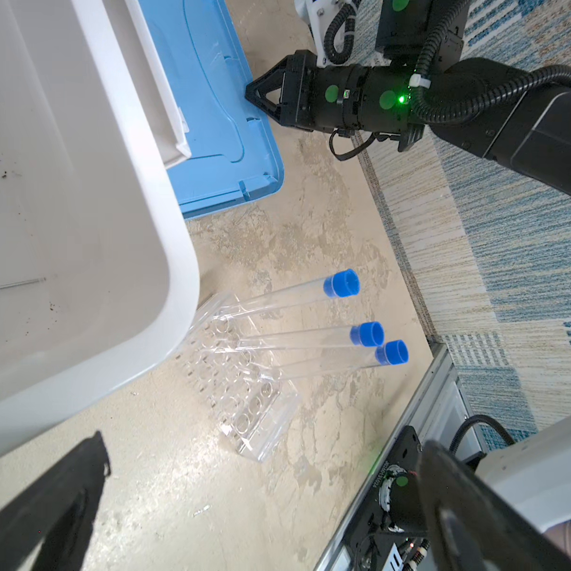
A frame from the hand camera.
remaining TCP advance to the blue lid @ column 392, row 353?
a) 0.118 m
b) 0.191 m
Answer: a
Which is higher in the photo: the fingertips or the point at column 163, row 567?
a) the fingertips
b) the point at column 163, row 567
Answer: a
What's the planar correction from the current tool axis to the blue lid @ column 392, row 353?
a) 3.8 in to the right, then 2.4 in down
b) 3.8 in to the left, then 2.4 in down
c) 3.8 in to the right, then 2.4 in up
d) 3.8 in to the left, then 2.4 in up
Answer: a
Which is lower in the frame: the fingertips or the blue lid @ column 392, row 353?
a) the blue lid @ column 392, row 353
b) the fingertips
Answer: b
